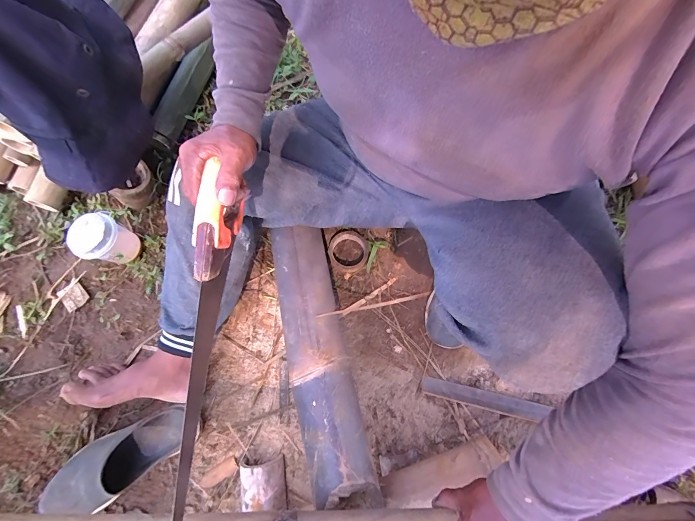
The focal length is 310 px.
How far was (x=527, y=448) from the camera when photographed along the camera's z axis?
1.100 ft

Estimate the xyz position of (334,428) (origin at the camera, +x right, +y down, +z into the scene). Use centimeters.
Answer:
(-1.8, 24.0, 44.4)

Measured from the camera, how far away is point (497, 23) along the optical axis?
13.8 centimetres

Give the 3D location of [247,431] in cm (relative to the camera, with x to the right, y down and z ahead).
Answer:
(-19.2, 32.9, 60.0)

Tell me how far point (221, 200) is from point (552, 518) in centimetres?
47.2

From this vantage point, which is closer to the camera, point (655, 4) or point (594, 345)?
point (655, 4)

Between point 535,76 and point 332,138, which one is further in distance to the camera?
point 332,138

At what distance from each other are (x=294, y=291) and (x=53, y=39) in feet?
1.48

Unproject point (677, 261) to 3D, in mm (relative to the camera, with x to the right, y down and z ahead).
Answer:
(197, 0, 187)

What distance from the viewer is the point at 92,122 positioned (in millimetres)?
443

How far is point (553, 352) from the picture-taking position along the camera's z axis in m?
0.23

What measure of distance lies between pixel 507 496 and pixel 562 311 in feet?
0.83

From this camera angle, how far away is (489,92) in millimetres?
193

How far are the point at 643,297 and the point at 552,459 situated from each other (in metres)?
0.20

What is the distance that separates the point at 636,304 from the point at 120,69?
683mm

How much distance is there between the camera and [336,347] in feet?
1.62

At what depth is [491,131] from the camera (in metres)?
0.22

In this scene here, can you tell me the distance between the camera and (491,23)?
138 mm

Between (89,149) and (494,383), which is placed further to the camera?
(494,383)

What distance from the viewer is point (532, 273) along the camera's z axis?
252mm

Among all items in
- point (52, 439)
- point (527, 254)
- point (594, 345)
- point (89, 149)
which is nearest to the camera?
point (594, 345)

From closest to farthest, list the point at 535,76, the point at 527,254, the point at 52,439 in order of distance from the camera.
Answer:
the point at 535,76
the point at 527,254
the point at 52,439

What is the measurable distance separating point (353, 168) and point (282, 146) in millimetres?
112
